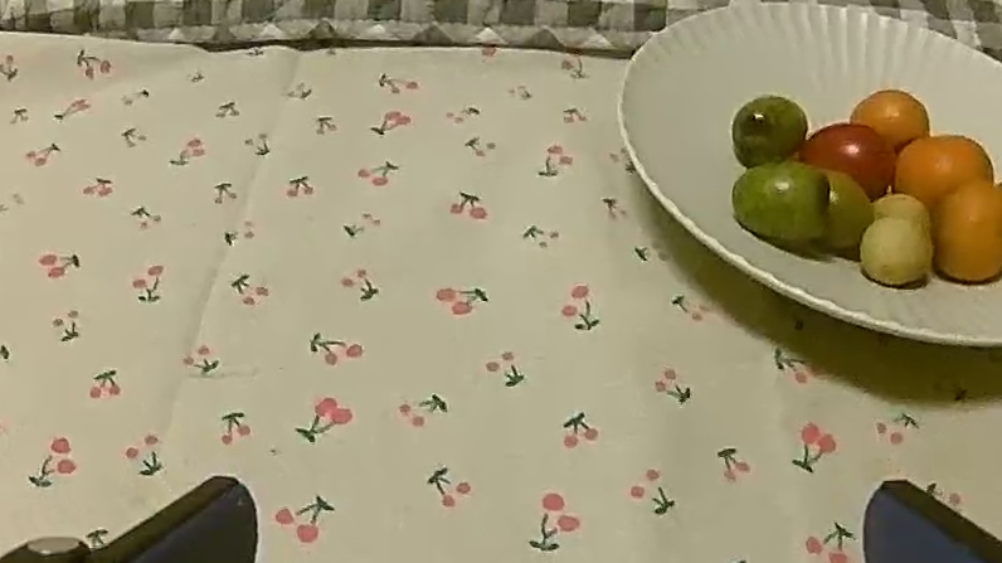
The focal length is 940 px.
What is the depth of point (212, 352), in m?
0.290
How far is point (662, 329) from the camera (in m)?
0.307
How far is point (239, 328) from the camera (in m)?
0.299
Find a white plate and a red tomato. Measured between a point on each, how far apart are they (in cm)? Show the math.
White plate: at (686, 82), depth ≈ 37.6 cm
Red tomato: at (855, 151), depth ≈ 34.3 cm
Offset across the image ≈ 6.8 cm
Depth offset = 37.6 - 34.3 = 3.3 cm
Total distance = √(offset across the image² + depth offset²) = √(6.8² + 3.3²) = 7.6 cm
